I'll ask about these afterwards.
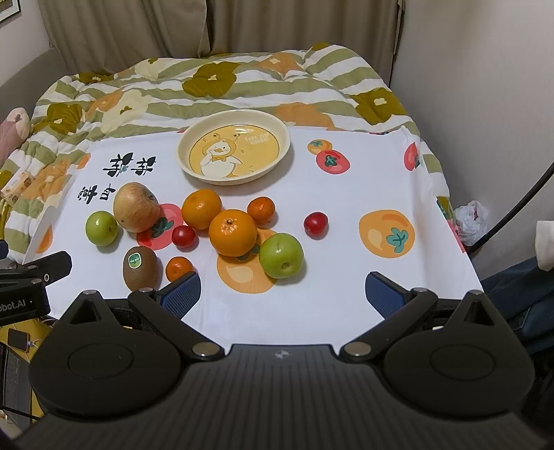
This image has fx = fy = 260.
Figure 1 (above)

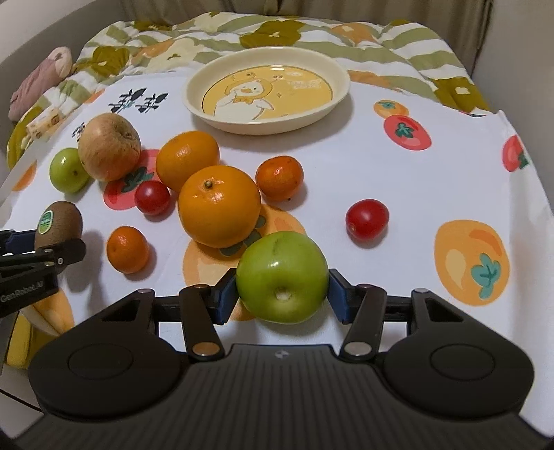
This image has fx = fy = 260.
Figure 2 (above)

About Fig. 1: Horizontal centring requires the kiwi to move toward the right.
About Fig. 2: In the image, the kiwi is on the left.
